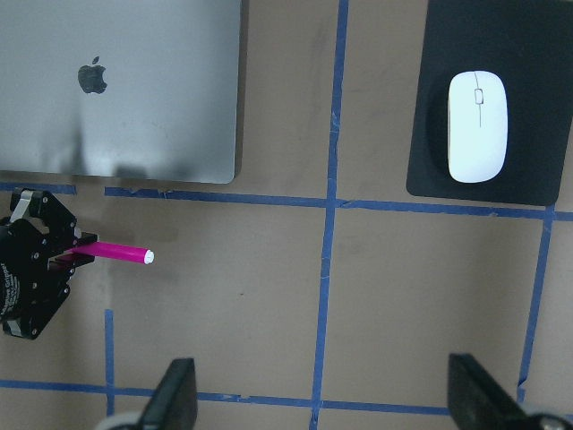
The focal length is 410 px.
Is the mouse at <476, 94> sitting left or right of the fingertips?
Right.
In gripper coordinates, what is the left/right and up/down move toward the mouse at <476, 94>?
Right: 175mm, up: 155mm.
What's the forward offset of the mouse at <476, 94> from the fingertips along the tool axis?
Approximately 268mm.
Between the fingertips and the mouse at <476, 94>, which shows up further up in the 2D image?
The mouse at <476, 94>.
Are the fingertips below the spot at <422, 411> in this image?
No.
